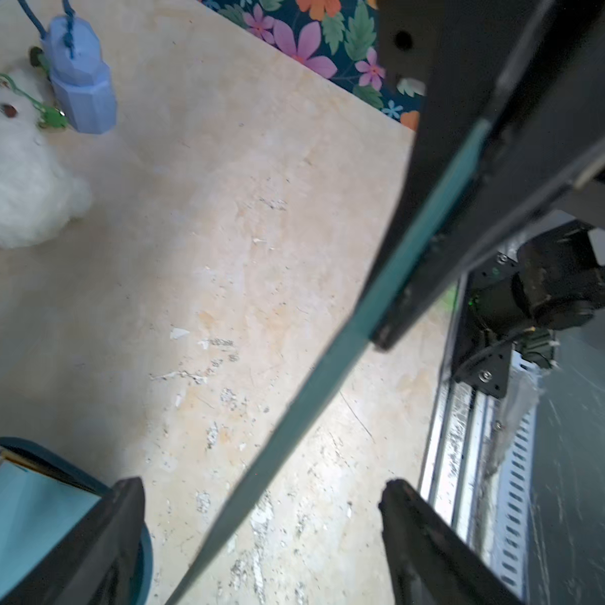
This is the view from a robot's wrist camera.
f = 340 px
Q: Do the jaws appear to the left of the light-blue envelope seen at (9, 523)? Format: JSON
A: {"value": false}
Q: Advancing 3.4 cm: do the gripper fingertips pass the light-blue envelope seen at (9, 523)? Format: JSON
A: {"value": false}
